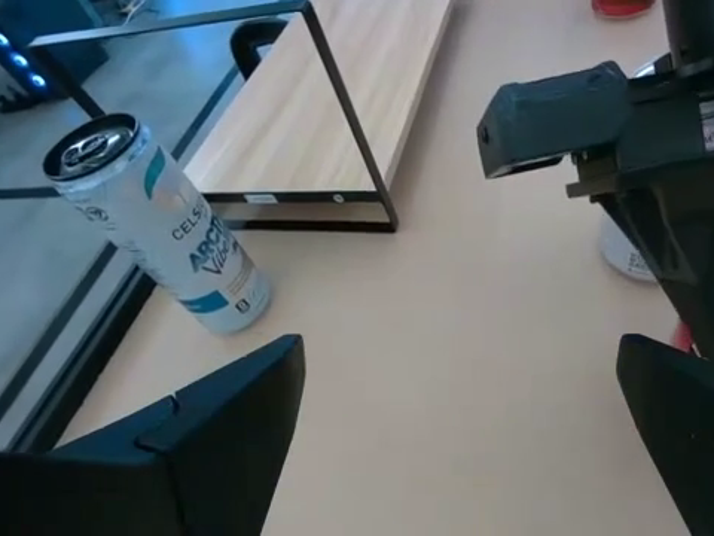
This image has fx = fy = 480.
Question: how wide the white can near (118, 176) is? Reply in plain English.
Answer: It's about 5.2 cm across.

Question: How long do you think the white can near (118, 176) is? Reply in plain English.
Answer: My estimate is 15.9 cm.

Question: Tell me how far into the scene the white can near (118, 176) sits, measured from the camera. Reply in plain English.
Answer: The camera is 24.8 cm from the white can near (118, 176).

